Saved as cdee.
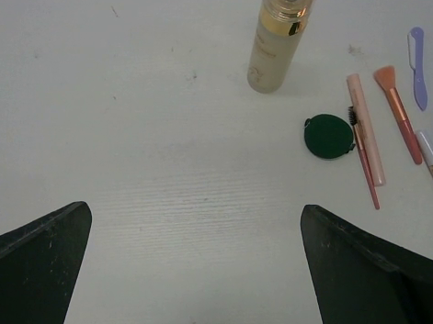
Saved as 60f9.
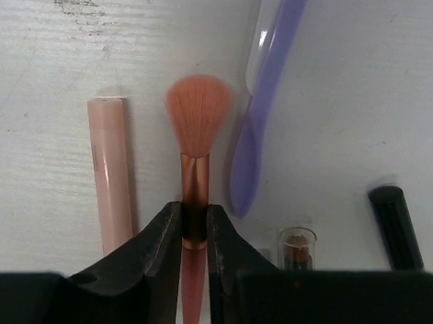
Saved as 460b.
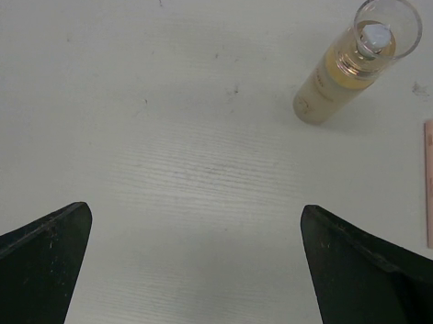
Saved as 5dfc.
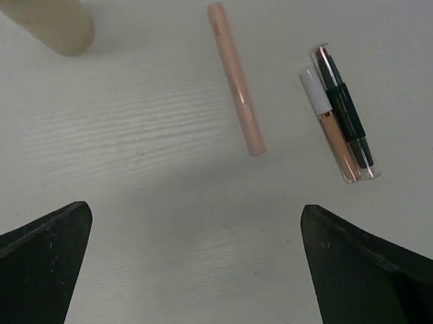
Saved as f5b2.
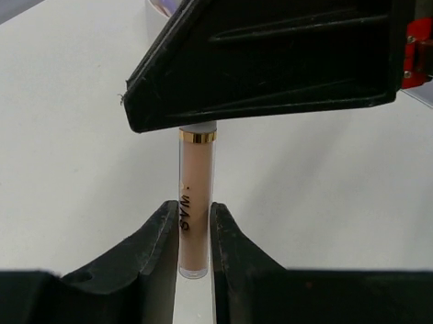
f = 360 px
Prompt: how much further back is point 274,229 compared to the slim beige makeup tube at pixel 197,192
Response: Roughly 10.7 inches

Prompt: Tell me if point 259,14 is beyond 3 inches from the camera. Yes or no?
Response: Yes

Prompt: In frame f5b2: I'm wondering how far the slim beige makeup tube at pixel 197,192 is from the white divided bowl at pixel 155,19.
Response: Roughly 14.9 inches

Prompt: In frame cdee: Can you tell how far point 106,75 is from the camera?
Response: Roughly 16.4 inches

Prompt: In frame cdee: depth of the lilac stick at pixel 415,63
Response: Roughly 16.7 inches

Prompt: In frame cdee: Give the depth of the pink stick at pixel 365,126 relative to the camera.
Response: Roughly 15.7 inches

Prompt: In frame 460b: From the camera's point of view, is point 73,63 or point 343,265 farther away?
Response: Point 73,63

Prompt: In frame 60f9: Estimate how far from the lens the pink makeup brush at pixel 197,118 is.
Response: Roughly 5.1 inches

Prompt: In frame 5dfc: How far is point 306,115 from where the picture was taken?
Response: Roughly 12.3 inches

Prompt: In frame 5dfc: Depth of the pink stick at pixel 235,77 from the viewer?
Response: Roughly 11.9 inches

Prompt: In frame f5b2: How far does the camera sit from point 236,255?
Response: Roughly 3.5 inches

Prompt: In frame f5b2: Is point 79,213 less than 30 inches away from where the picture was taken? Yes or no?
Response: Yes

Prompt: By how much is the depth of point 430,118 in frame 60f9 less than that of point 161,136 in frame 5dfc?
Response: 6.2 inches

